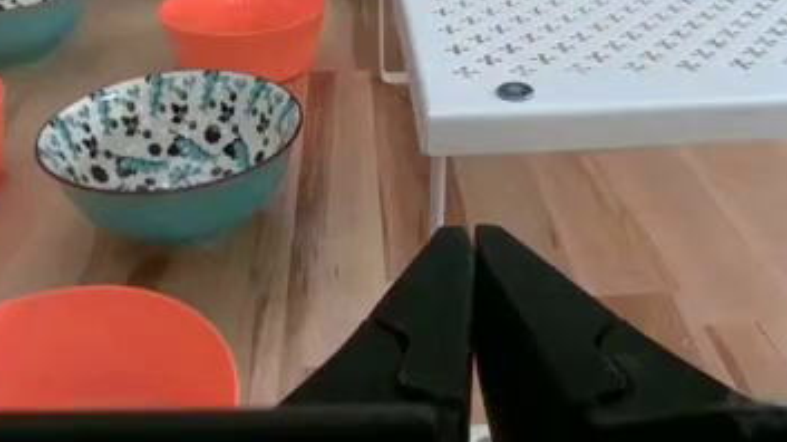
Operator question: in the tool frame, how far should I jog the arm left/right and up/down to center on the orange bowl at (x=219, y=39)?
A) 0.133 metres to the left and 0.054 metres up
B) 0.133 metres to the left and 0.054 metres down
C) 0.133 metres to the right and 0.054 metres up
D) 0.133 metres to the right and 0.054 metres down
B

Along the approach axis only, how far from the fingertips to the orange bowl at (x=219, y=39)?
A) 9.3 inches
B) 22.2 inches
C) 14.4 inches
C

